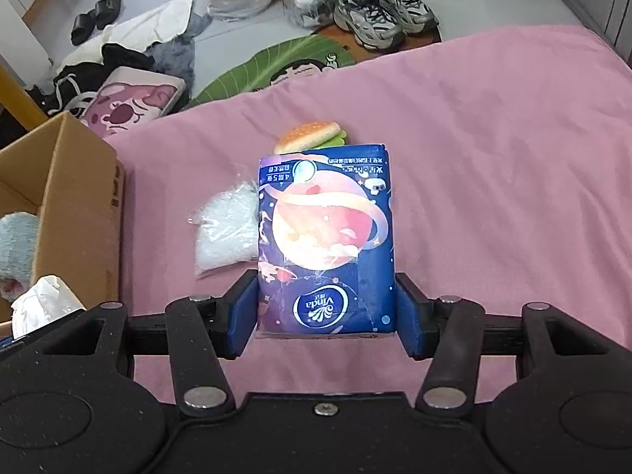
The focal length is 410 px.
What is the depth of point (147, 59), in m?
1.26
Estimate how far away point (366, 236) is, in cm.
12.8
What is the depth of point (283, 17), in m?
1.25
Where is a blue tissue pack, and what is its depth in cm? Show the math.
Pixel: (324, 202)
Edges: (325, 148), (327, 335)
Size in the image = √((327 − 325)² + (335 − 148)²) = 187 px
Real size ≈ 6.2 cm
Distance = focal length × real size / size in the image = 410 × 6.2 / 187 = 13.6 cm
